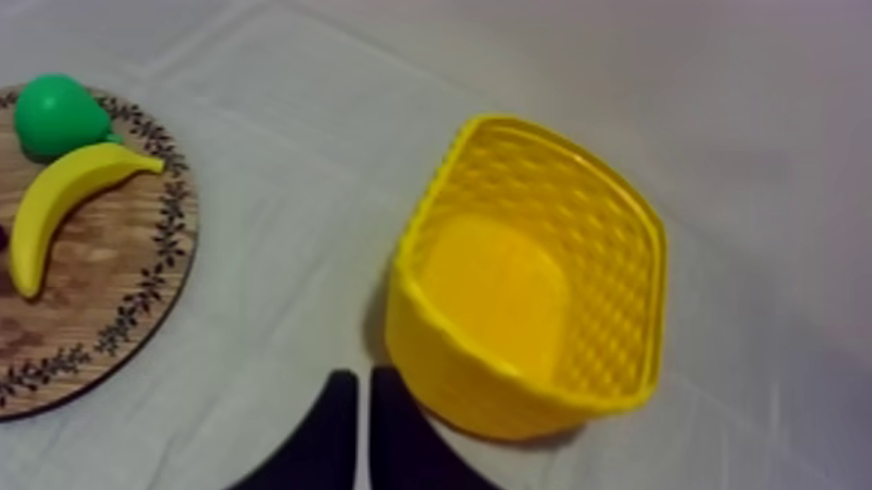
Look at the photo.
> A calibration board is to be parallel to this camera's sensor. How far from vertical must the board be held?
48 degrees
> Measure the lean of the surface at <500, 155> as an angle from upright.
5 degrees
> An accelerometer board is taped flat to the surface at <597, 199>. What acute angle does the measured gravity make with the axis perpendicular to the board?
81 degrees
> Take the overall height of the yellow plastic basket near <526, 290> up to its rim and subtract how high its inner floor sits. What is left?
11 cm
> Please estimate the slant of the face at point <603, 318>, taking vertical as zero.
18 degrees
